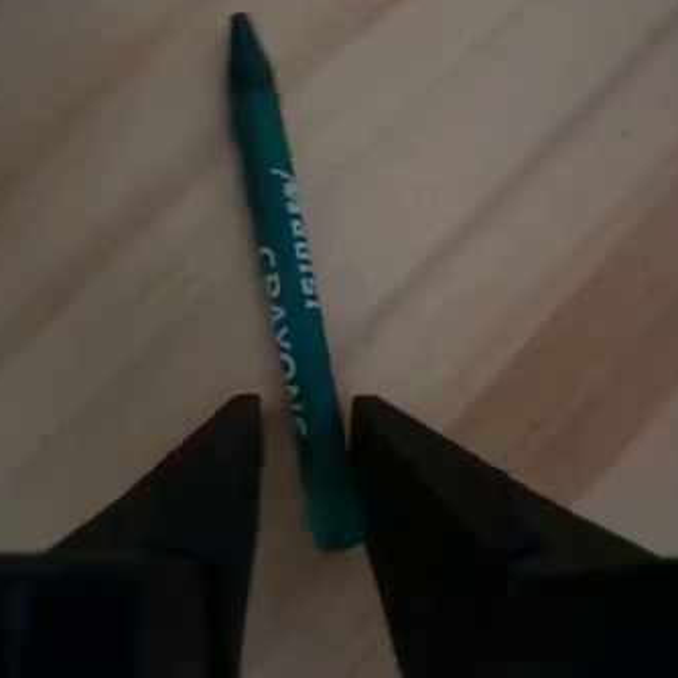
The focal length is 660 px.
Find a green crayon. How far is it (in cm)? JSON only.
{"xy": [254, 98], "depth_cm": 9.9}
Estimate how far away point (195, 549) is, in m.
0.060
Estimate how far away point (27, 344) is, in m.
0.096
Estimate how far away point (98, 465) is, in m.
0.097
